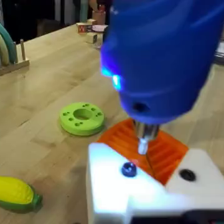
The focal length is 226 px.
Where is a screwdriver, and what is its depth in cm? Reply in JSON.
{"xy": [161, 56], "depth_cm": 8.1}
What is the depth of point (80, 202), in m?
0.318
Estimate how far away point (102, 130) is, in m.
0.446
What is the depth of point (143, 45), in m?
0.081
